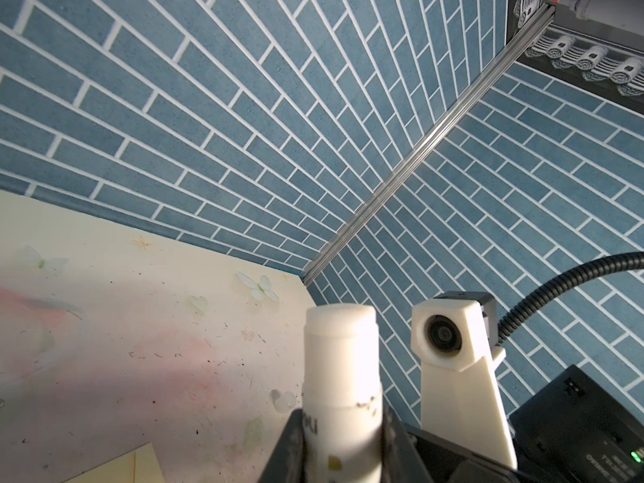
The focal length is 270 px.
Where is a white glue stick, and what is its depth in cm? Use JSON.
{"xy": [341, 387], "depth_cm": 7.3}
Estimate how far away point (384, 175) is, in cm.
80.6
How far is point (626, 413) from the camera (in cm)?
14.2
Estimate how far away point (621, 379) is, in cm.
51.0
